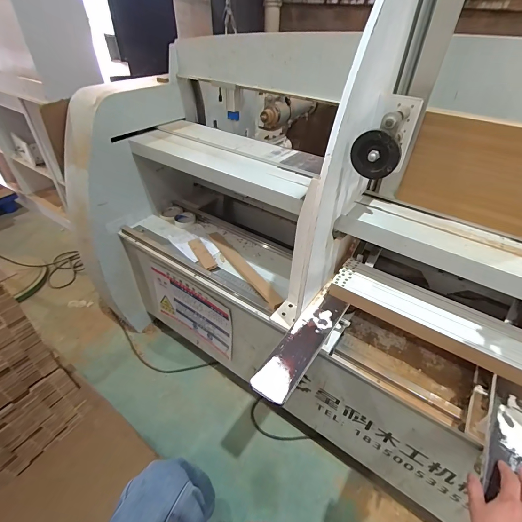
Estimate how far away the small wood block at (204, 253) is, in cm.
103.4
